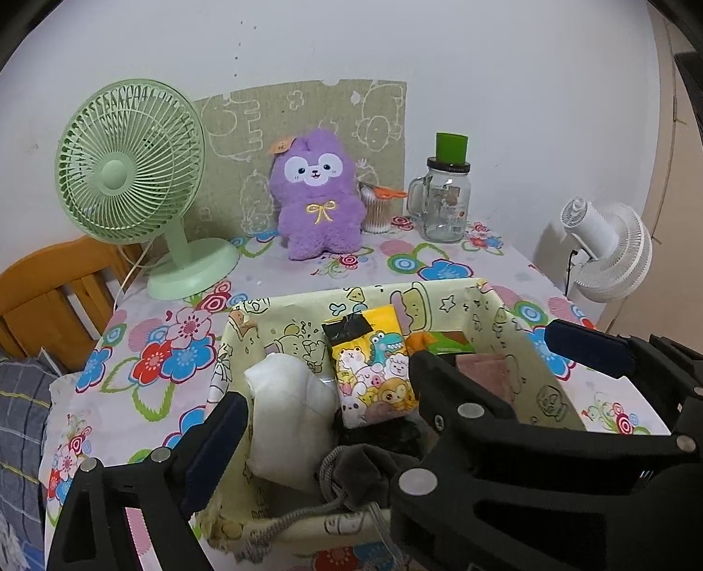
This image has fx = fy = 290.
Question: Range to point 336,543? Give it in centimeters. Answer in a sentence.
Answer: It's 8 centimetres away.

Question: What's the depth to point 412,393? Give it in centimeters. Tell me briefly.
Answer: Somewhere near 17 centimetres.

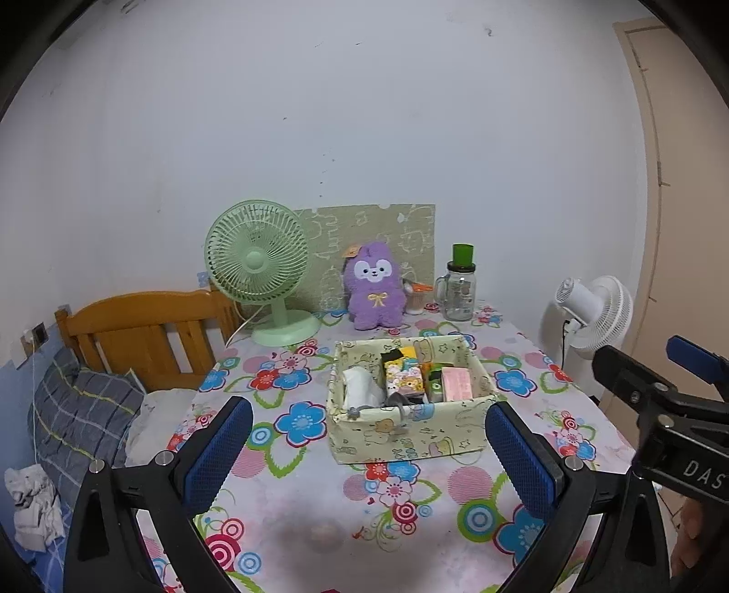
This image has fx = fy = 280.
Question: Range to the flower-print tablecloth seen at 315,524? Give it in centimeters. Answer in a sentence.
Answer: It's 24 centimetres away.

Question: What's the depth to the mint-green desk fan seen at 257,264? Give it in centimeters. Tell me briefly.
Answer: Somewhere near 49 centimetres.

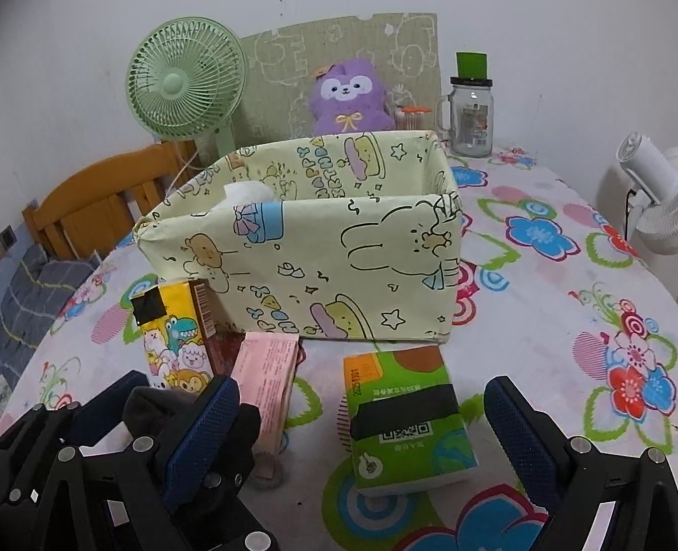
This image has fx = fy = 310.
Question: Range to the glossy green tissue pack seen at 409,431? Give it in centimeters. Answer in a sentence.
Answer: It's 12 centimetres away.

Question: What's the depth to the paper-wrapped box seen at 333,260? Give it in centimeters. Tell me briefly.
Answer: Somewhere near 15 centimetres.

